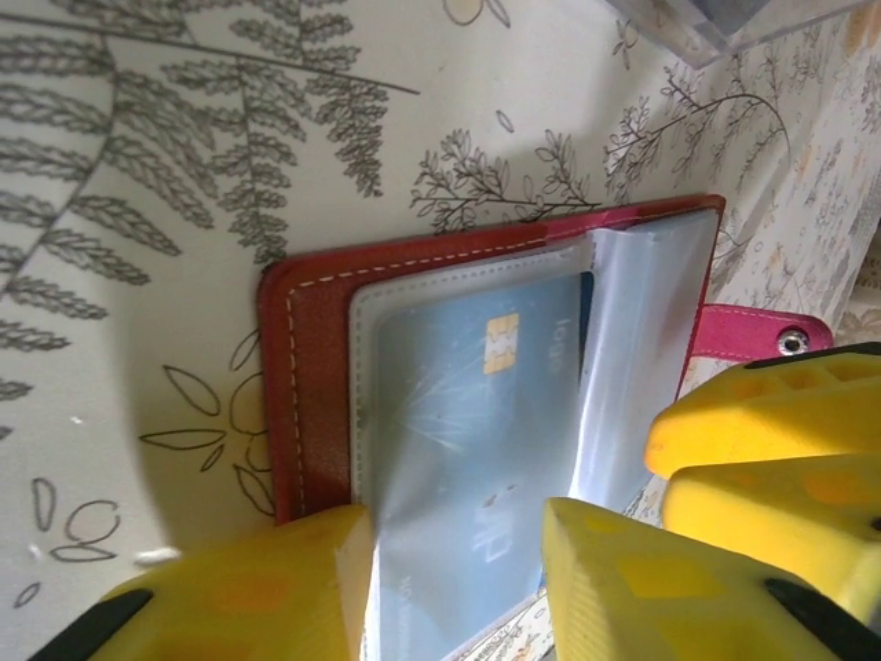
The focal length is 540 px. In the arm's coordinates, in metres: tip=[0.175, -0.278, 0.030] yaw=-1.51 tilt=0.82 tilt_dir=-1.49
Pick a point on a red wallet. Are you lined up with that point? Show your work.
Red wallet: pixel (307, 292)
Where the gripper would land, going straight down: (418, 502)
Gap right in the image ≈ -0.014 m
Gap up in the image ≈ 0.045 m
Image right, in the arm's axes = (cos(yaw), sin(yaw)) = (cos(-1.51), sin(-1.51)) = (0.061, -0.998)
Image up, in the arm's axes = (-sin(yaw), cos(yaw)) = (0.998, 0.061)
Move = gap right × image right + gap up × image up = -0.014 × (0.061, -0.998) + 0.045 × (0.998, 0.061) = (0.044, 0.017) m
Target = tip + move = (0.175, -0.278) + (0.044, 0.017) = (0.219, -0.261) m
Distance to move = √(0.044² + 0.017²) = 0.047 m
Lined up (within 0.02 m)? 0.047 ≥ 0.02, so no
